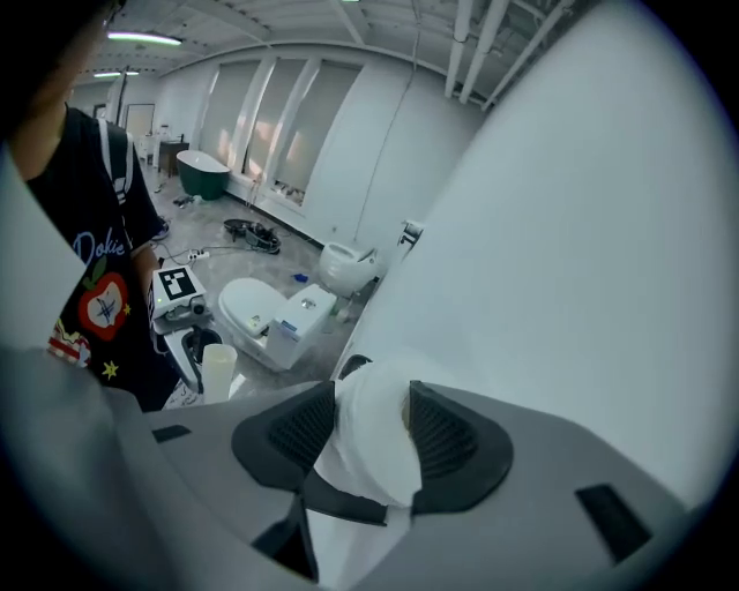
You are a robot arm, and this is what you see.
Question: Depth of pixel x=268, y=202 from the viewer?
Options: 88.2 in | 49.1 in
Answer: 88.2 in

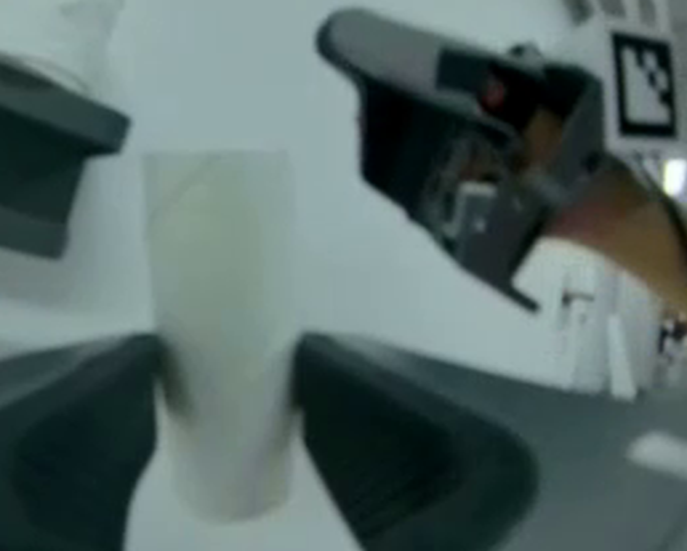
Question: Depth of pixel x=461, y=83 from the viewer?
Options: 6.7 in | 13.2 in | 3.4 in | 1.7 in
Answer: 6.7 in

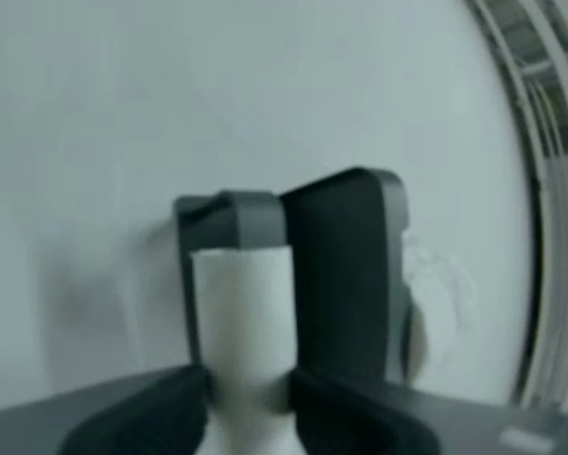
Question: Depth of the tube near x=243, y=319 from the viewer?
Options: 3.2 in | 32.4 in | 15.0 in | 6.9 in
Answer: 3.2 in

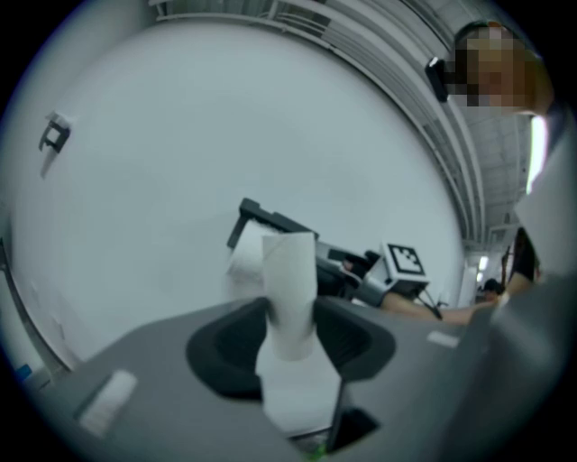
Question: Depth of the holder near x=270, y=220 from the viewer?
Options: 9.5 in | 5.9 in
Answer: 9.5 in

